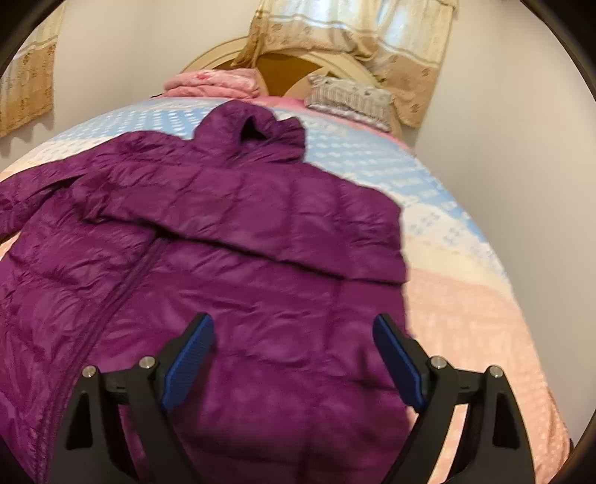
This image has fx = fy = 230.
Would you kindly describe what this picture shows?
A purple quilted jacket is spread out on a bed with patterned bedding, with two dark gripper fingers with blue pads in the foreground and curtains behind.
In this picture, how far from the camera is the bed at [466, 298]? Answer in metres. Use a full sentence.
The range from the camera to the bed at [466, 298] is 0.239 metres.
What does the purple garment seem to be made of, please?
It seems to be made of a shiny, quilted synthetic fabric.
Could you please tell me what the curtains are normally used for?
Covering windows and blocking light
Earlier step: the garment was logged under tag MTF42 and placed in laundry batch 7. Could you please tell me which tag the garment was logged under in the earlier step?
The garment was logged under tag MTF42.
